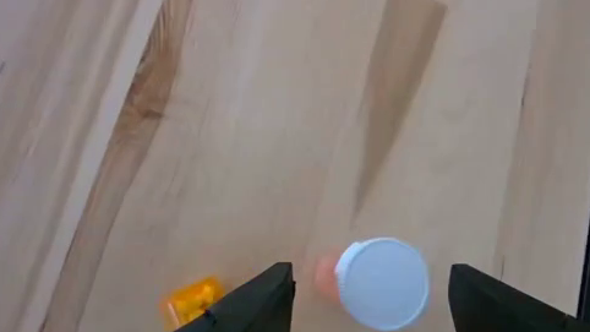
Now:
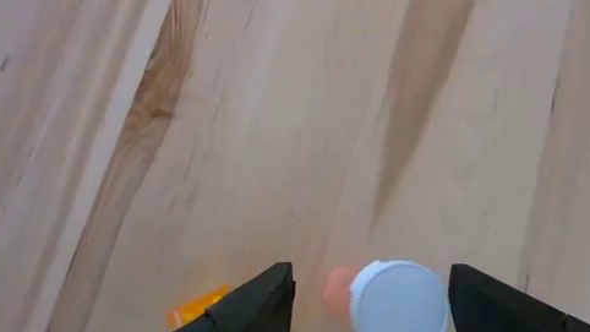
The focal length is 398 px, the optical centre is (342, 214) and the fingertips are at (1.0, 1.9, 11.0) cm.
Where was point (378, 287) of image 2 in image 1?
[364, 260]
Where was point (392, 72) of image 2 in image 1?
[370, 74]
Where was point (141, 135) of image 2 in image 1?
[132, 135]
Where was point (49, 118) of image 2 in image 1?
[44, 120]
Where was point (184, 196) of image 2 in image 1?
[174, 192]
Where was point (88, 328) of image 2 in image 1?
[83, 321]
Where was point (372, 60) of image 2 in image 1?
[351, 62]
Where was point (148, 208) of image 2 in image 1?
[140, 204]
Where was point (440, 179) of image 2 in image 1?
[417, 174]
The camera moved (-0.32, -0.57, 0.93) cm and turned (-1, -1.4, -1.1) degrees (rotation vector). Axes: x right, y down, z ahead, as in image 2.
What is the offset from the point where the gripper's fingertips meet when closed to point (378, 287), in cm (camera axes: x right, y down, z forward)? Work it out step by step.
Same point in image 1: (364, 260)
Lens distortion: small
With the camera's turn undone = (364, 260) rotated by (1, 1.4, 1.1) degrees = (373, 254)
Disparity in y = 254 - 287 = -33 px
Pixels from centre = 254 - 214 = 40 px
Depth = (focal length × move down - pixels from centre × move ahead) / disparity = (398 × (-0.57) - 40 × 0.93) / (-33) = (-226.86 - 37.2) / (-33) = -264.06 / (-33) = 8.0 cm
Right of the camera = (x - centre x) × depth / focal length = (378 - 342) × 8.0 / 398 = 0.7 cm
Down from the camera = (y - centre y) × depth / focal length = (287 - 214) × 8.0 / 398 = 1.5 cm
Offset = (right, down, depth) - fingertips = (0.7, 1.5, 8.0) - (1.0, 1.9, 11.0) = (-0.3, -0.4, -3.0) cm
Between the fingers? maybe
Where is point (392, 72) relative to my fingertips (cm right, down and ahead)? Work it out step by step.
Same point in image 1: (370, 74)
Lens distortion: small
With the camera's turn undone = (370, 74) rotated by (1, 1.4, 1.1) degrees = (383, 67)
Disparity in x = 383 - 392 = -9 px, too small to triangulate
Depth ≈ 17.6 cm
Right of the camera = (x - centre x) × depth / focal length = (392 - 342) × 17.6 / 398 = 2.2 cm
Down from the camera = (y - centre y) × depth / focal length = (72 - 214) × 17.6 / 398 = -6.3 cm
Offset = (right, down, depth) - fingertips = (2.2, -6.3, 17.6) - (1.0, 1.9, 11.0) = (1.2, -8.2, 6.6) cm
Between the fingers? no
